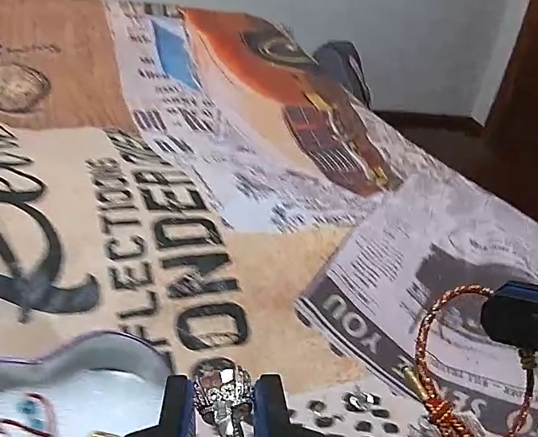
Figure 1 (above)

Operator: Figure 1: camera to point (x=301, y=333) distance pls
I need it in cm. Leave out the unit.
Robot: 27.8
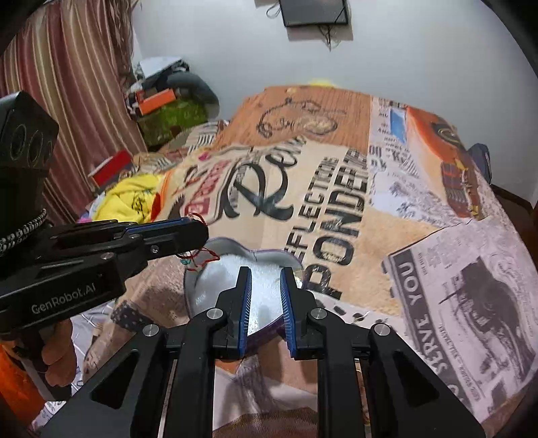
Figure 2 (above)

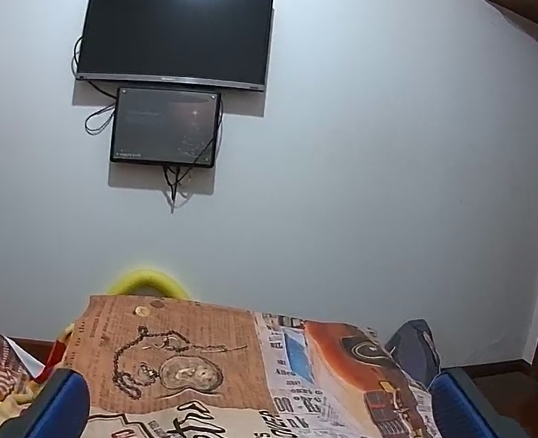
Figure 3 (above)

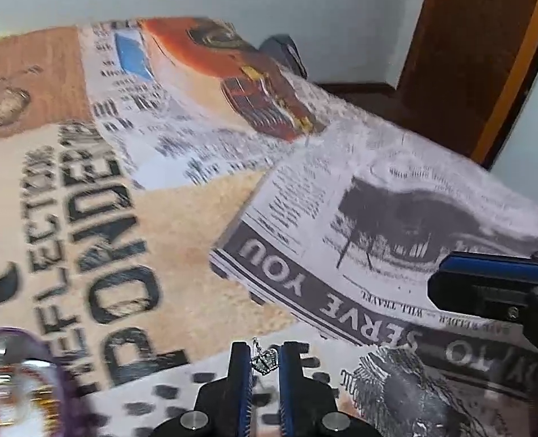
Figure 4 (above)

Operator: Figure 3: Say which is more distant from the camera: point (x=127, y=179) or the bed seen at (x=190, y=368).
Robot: point (x=127, y=179)
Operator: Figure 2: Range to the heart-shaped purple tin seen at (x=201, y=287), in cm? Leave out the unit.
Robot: 16.9
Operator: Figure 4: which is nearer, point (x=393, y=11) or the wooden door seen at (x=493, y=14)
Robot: wooden door seen at (x=493, y=14)
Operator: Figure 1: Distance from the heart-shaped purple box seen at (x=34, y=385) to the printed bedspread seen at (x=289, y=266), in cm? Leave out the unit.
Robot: 17.1
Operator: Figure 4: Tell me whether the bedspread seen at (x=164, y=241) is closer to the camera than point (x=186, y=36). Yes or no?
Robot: yes
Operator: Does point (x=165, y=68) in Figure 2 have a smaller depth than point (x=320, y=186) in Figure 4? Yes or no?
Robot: no
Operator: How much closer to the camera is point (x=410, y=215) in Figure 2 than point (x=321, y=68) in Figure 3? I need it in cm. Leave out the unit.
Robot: 149.5
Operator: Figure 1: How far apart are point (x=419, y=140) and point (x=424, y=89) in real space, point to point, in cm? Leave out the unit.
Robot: 23.5
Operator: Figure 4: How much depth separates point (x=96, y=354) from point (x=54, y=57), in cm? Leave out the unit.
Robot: 33.6
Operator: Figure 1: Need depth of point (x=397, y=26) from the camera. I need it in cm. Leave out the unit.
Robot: 178.2
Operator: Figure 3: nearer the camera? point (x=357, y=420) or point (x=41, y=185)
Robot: point (x=357, y=420)
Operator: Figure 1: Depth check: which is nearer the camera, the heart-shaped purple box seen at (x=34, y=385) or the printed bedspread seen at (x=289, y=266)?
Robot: heart-shaped purple box
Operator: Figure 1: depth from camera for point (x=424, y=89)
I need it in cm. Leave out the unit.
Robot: 204.0
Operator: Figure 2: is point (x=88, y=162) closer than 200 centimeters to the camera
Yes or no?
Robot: yes
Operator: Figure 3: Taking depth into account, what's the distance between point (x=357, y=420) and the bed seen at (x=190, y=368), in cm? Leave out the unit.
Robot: 35.4
